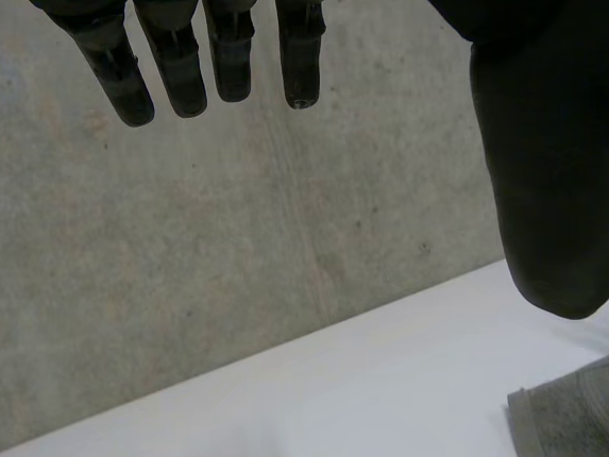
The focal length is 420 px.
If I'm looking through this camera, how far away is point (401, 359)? 21.1 in
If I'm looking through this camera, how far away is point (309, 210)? 27.1 in
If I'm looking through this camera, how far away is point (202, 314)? 25.7 in
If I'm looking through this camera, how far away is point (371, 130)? 27.8 in
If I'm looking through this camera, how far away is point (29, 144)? 22.7 in
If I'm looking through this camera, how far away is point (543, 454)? 12.6 in
